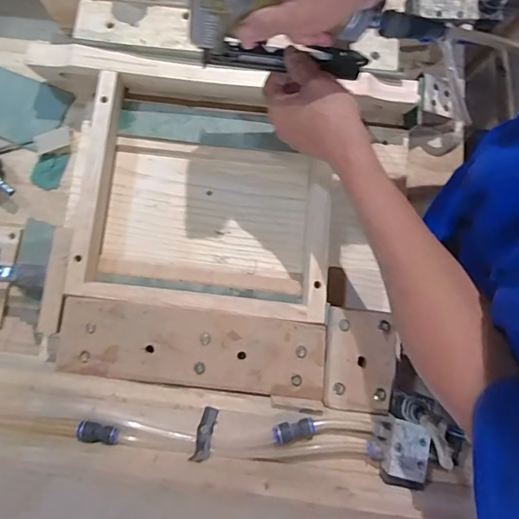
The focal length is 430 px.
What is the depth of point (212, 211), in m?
0.499
